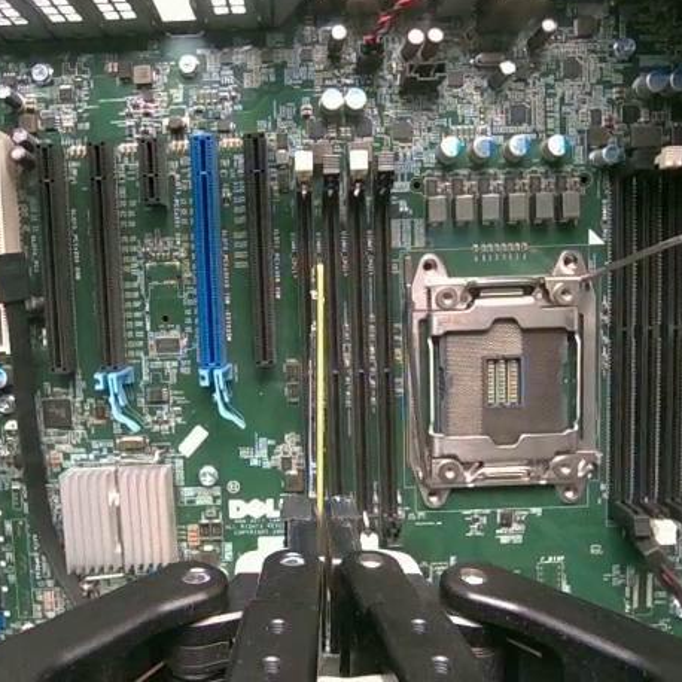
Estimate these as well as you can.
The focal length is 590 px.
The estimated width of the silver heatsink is 4.4cm.
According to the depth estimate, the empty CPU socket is 23.5cm from the camera.
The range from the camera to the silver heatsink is 23.8cm.
